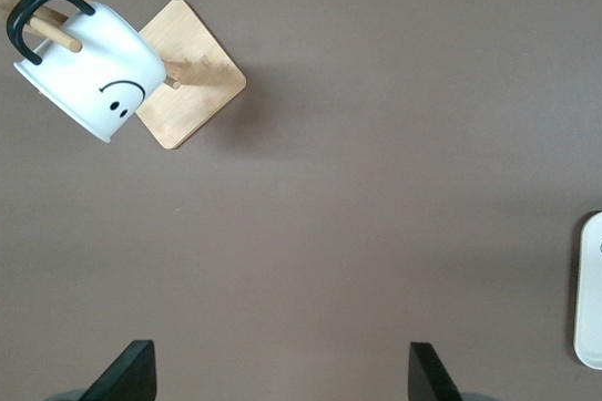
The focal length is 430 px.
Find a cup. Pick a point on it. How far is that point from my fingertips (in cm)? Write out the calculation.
Where the fingertips would meet: at (282, 365), depth ≈ 16.4 cm
Cup: at (100, 84), depth ≈ 34.8 cm
Forward = object depth - fingertip depth = 34.8 - 16.4 = 18.4 cm
Right of the fingertips ≈ -16.0 cm
Down from the fingertips ≈ -15.9 cm
Straight-line distance = √(forward² + right² + down²) = √(18.4² + (-16.0)² + (-15.9)²) = 29.1 cm
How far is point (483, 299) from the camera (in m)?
0.609
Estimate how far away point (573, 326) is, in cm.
59.6
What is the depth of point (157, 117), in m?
0.636
